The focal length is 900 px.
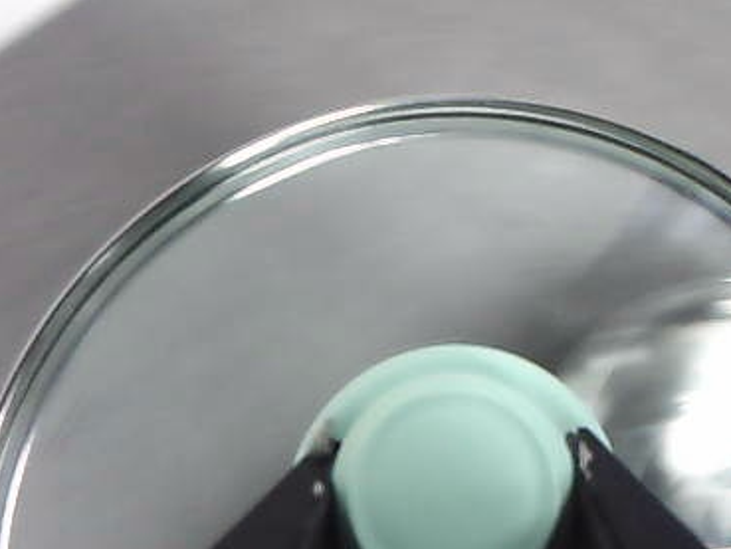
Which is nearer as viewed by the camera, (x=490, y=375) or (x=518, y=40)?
(x=490, y=375)

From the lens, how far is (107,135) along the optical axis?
51.3 centimetres

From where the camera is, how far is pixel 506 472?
0.350ft

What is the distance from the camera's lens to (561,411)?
0.12 metres

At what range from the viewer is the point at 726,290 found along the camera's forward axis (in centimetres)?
16.8

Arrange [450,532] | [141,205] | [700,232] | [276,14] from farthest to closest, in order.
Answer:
[276,14], [141,205], [700,232], [450,532]

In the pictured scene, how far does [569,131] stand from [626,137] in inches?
0.45

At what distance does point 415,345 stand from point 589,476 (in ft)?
0.99

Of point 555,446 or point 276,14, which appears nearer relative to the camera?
point 555,446

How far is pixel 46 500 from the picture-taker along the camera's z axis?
0.16 m

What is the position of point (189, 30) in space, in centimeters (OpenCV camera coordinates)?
(-10.3, -14.3, 53.8)

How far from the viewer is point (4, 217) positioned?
0.50m

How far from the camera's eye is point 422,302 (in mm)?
409

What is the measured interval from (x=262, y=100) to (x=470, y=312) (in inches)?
7.32

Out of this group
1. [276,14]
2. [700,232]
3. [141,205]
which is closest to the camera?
[700,232]

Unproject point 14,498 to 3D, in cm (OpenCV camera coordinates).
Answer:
(-5.8, 3.7, 15.9)

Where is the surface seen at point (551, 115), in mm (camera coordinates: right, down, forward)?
(36, -31, 172)

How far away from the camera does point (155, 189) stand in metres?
0.50

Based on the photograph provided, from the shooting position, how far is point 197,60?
1.733 feet

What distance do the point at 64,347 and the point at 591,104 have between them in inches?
14.94

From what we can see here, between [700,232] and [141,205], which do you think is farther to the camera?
[141,205]

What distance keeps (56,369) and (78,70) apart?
0.41 meters

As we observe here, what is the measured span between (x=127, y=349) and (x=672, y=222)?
10.5 cm
